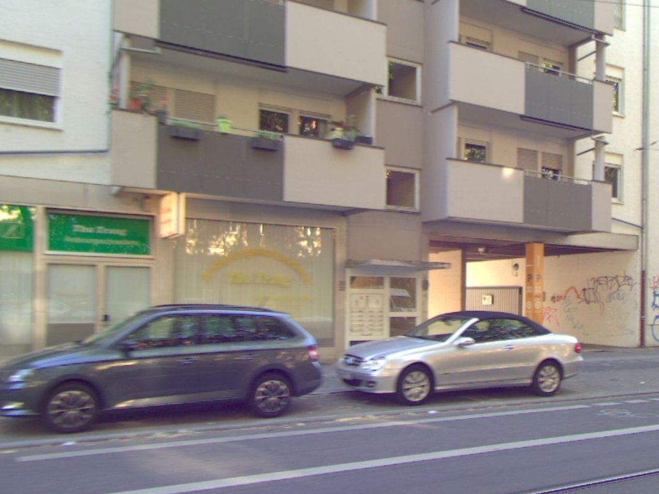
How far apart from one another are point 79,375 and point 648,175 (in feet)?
63.4

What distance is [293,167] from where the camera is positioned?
14106 millimetres

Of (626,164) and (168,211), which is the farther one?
(626,164)

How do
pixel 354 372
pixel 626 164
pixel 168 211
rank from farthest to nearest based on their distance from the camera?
1. pixel 626 164
2. pixel 168 211
3. pixel 354 372

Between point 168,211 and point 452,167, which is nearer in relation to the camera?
point 168,211

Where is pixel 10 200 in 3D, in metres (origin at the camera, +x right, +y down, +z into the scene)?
(-6.09, -0.83, 13.22)

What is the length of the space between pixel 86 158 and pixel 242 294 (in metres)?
4.24

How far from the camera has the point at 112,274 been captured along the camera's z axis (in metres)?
14.0

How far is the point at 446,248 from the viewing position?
22808 mm

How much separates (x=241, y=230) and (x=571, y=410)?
8.79 metres

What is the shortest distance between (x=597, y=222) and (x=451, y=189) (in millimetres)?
5241

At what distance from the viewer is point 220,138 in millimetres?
13524

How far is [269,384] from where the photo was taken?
8.88 meters

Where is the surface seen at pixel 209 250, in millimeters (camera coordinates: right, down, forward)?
(-2668, 90, 14912)

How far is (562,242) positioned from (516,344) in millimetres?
10599

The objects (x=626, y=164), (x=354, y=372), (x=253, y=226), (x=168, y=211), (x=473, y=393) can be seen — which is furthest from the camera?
(x=626, y=164)

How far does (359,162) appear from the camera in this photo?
48.6 ft

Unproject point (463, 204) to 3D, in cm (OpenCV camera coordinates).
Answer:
(337, -103, 1596)

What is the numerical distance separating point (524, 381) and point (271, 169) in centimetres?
672

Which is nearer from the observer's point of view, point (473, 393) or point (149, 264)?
point (473, 393)

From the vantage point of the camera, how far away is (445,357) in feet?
32.8

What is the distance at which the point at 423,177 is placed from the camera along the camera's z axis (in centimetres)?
1702

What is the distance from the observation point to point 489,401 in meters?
10.1
